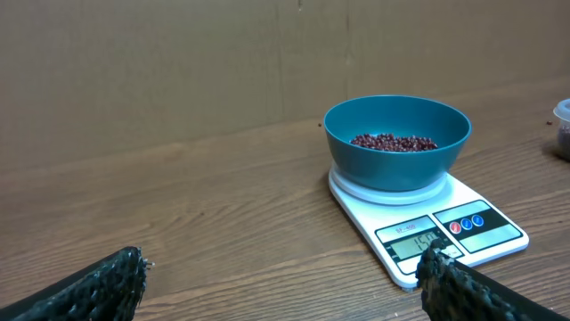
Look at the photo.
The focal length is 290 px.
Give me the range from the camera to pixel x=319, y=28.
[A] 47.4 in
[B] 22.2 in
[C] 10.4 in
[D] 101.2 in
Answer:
B
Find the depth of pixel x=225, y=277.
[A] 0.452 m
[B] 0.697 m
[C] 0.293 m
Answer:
C
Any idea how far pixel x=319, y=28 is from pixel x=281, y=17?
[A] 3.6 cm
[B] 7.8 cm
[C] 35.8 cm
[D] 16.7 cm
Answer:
B
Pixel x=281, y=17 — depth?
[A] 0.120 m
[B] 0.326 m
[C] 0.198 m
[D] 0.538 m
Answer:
D
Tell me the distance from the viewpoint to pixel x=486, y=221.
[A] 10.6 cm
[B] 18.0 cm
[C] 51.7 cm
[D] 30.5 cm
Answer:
D
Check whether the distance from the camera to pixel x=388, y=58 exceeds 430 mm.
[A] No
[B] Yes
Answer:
B
